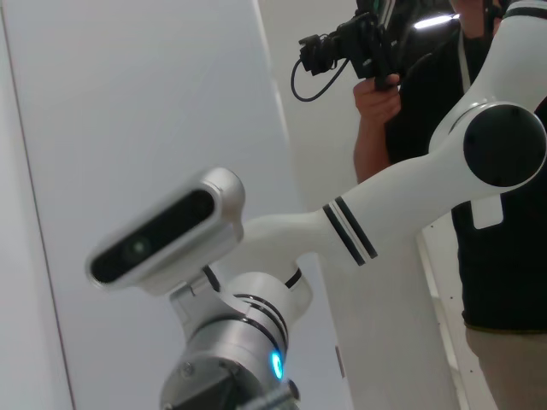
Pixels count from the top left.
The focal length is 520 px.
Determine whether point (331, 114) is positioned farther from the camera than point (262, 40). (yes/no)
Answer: Yes.
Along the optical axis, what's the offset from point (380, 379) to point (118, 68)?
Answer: -3.1 ft.
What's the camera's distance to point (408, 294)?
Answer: 5.8 ft.
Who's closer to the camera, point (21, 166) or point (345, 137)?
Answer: Point (21, 166).
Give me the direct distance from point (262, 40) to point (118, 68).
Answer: 0.8 ft.
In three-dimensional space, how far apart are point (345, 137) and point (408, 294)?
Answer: 1.9 ft.
